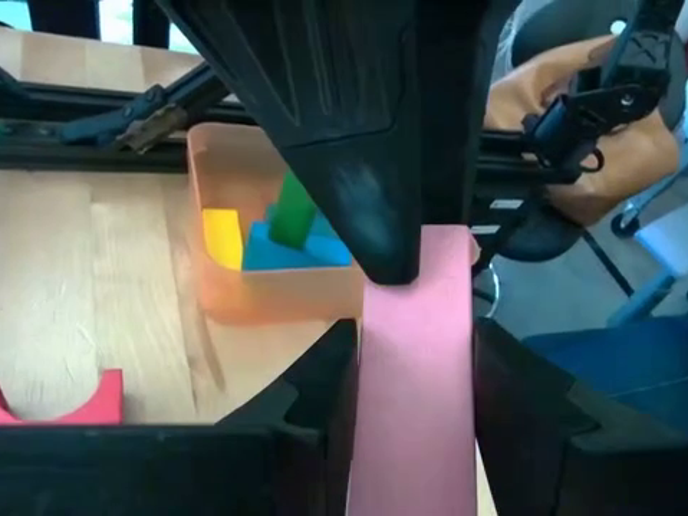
nearer of the spot at x=417, y=441 and the spot at x=114, y=466: spot at x=114, y=466
farthest of the spot at x=295, y=92 and the spot at x=69, y=365: spot at x=69, y=365
the spot at x=58, y=240 distance from viewpoint (inches): 11.7
closer to viewer the spot at x=300, y=235 vs the spot at x=68, y=360: spot at x=68, y=360
